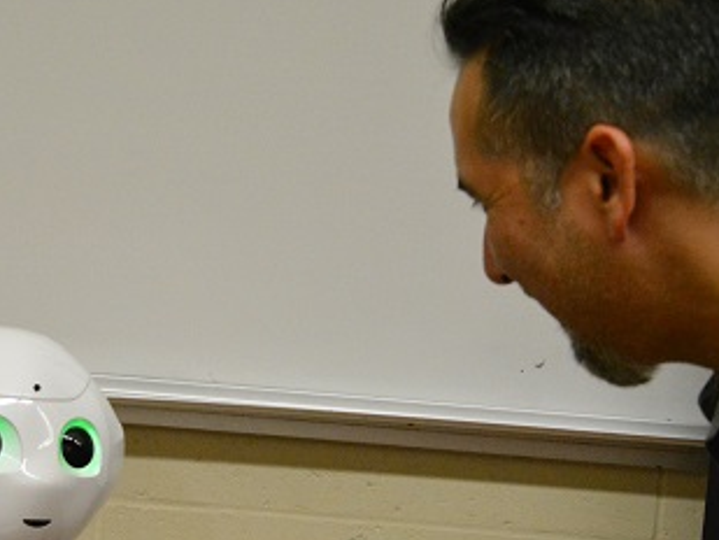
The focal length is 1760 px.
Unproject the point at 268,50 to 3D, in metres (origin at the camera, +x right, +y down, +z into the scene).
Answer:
(-0.12, -0.28, 2.29)

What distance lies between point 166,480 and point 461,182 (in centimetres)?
92

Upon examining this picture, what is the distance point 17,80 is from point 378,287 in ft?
1.77

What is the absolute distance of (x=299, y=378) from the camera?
7.45 feet

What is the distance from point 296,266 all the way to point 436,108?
0.27m

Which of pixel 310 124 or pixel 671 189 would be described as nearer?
pixel 671 189

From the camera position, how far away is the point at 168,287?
2269 mm

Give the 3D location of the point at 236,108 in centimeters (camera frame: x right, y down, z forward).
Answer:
(-16, -21, 229)

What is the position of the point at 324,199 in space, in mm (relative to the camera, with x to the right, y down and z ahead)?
(-45, -92, 2288)

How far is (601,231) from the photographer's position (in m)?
1.37

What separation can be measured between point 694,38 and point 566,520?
3.47 feet

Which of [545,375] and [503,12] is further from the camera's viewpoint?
[545,375]

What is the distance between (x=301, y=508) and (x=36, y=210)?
0.52 metres

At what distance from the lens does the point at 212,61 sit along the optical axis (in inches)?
90.1

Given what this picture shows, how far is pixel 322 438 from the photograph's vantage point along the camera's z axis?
226 cm

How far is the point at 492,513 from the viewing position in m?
2.28

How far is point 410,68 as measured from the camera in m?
2.30

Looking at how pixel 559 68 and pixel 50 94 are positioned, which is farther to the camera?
pixel 50 94

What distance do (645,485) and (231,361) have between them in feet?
1.82

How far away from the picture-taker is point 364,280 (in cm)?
229

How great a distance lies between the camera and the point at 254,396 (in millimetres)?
2251
